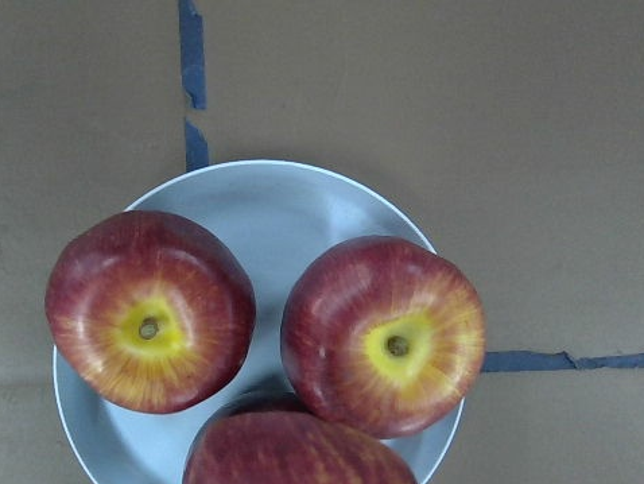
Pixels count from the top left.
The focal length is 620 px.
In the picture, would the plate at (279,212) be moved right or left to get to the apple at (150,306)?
Left.
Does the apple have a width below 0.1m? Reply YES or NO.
YES.
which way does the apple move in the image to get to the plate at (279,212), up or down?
Up.
